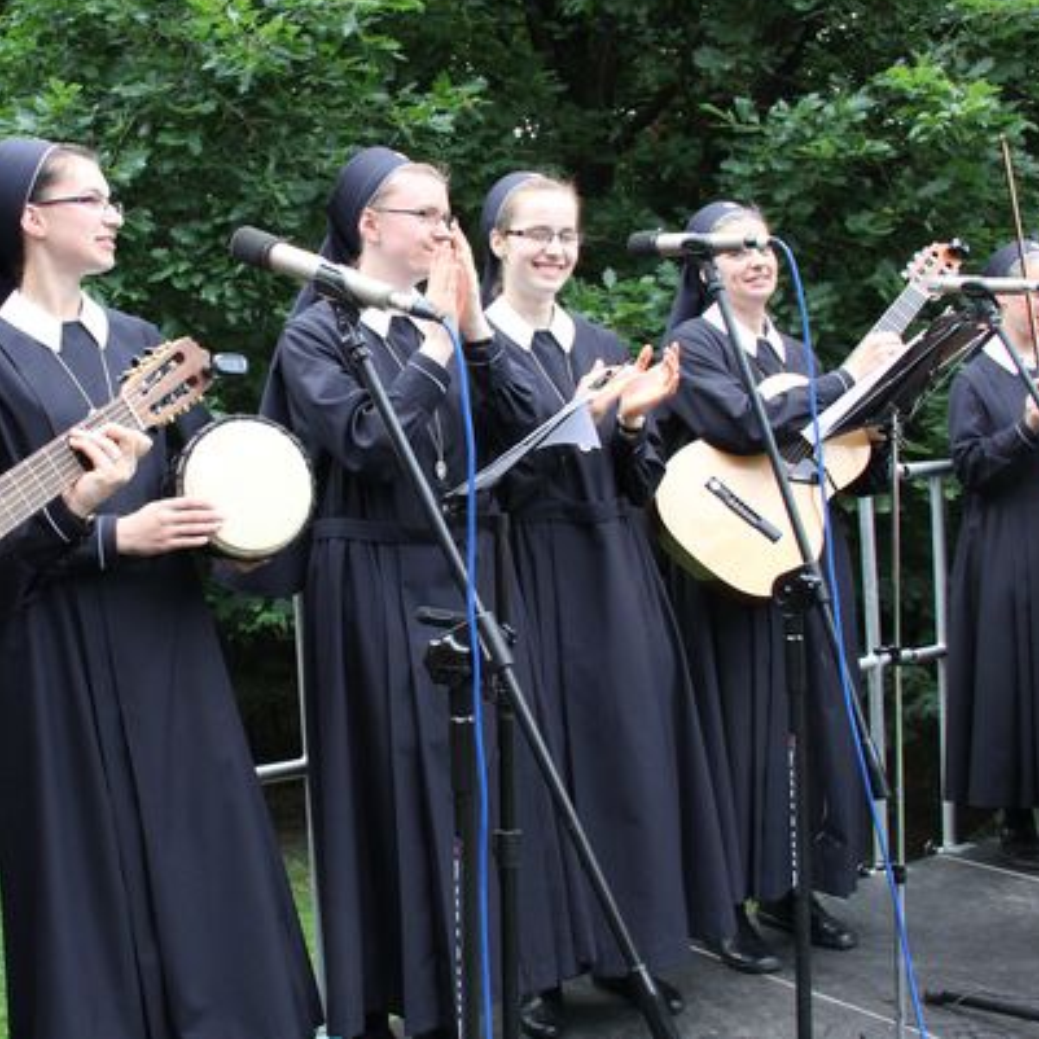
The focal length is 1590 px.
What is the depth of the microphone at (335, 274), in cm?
288.1
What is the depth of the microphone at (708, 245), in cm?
367.4
